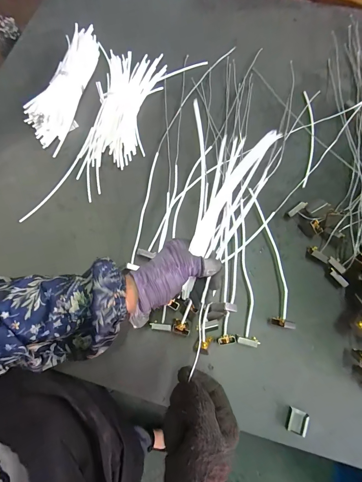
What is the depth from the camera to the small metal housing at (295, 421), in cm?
40.8
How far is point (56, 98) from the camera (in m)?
0.573
